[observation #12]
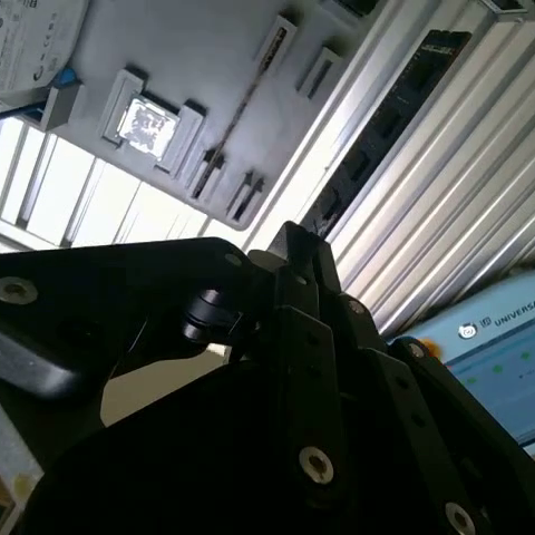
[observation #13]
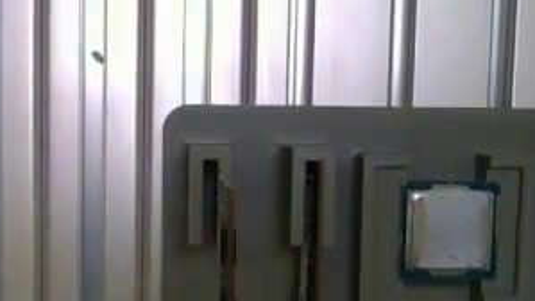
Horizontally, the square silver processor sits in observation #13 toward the right.
